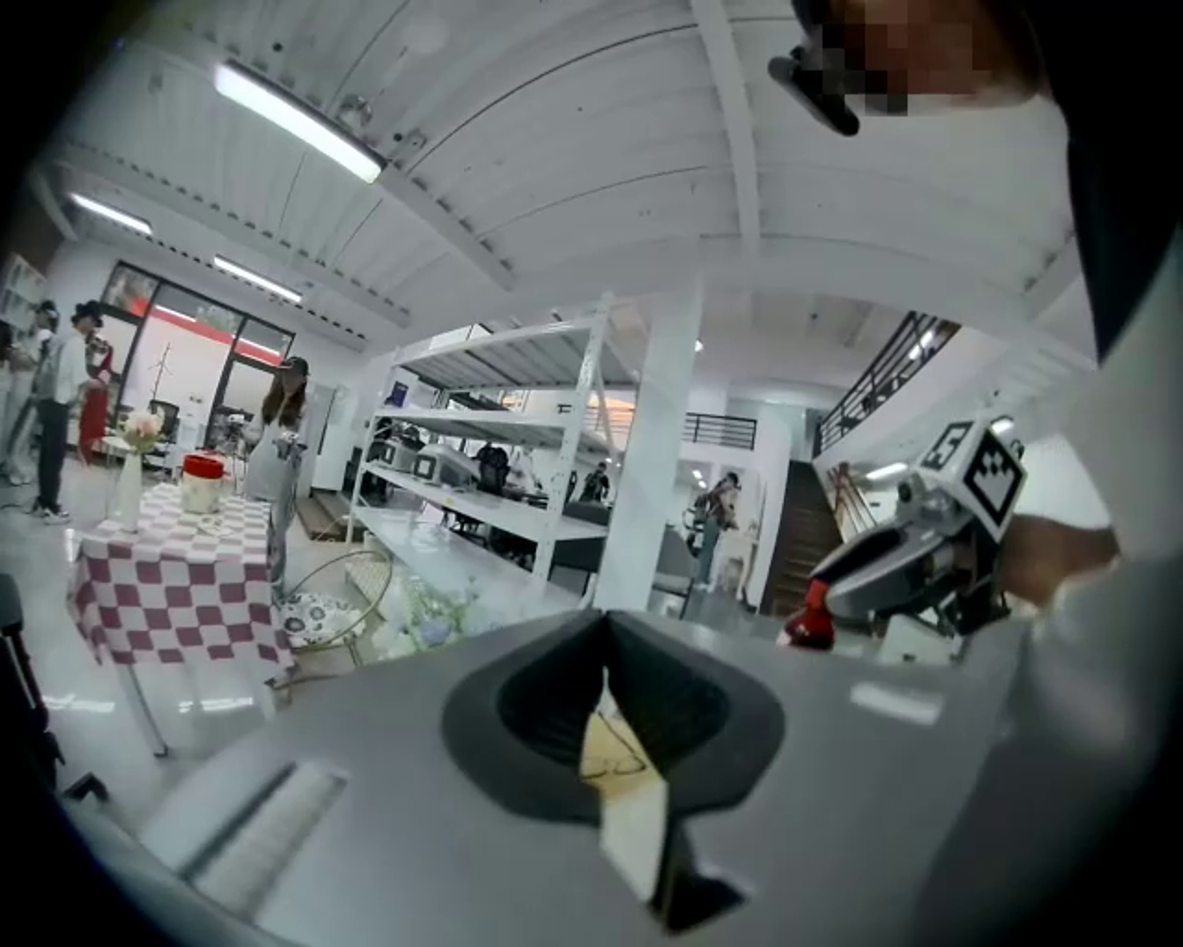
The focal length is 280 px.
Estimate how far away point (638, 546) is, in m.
1.27
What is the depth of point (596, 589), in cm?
129.0
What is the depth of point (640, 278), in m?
1.58
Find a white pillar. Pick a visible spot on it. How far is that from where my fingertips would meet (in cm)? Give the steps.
Where the fingertips would meet: pixel (616, 599), depth ≈ 11.0 cm
White pillar: pixel (651, 461), depth ≈ 131.3 cm
Forward = object depth − fingertip depth = 131.3 − 11.0 = 120.3 cm
Right of the fingertips ≈ 24.9 cm
Down from the fingertips ≈ -10.1 cm
Distance = √(forward² + right² + down²) = √(120.3² + 24.9² + (-10.1)²) = 123.3 cm
